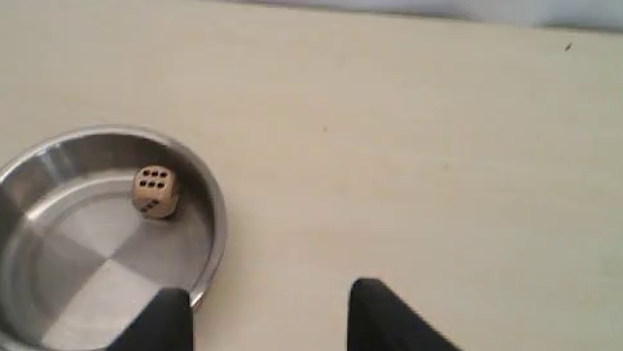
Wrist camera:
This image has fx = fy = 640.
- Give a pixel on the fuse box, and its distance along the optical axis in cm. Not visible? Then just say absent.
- absent
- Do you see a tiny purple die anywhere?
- No.
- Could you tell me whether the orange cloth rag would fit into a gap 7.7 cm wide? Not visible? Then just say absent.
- absent
- Point to the pale beige die. Not visible? Then just say absent.
- column 154, row 191
